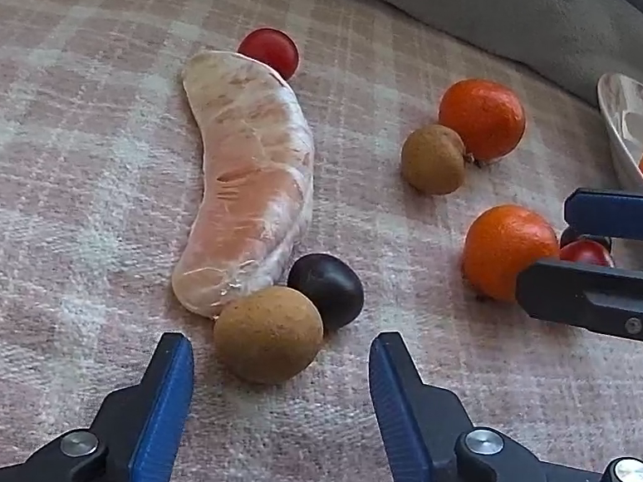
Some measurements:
more distant: the cherry tomato at pixel 271,46 or the large orange at pixel 506,237:
The cherry tomato.
lens-to-small brown fruit at pixel 432,151 distance:
0.19 metres.
